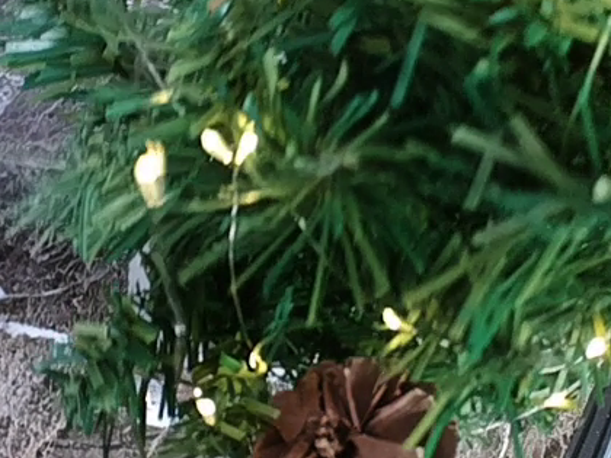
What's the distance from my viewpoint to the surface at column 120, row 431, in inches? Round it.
approx. 9 inches
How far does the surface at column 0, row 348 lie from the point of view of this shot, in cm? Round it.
approx. 20 centimetres
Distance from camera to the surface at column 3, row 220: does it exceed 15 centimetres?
yep
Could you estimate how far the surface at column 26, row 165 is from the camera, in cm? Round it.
approx. 24 centimetres
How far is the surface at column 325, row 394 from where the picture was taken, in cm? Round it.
approx. 8 centimetres
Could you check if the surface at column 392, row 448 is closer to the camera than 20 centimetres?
yep
